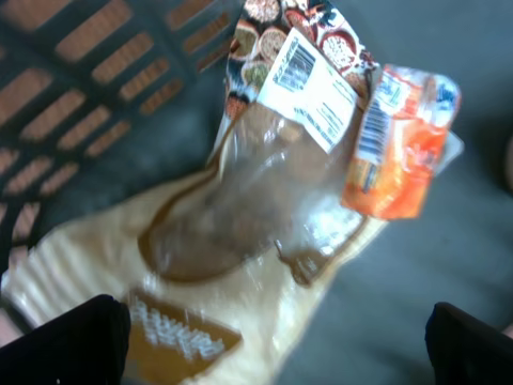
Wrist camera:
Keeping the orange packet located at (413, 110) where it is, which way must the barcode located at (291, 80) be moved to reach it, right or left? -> right
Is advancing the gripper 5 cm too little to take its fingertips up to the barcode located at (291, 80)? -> Yes.
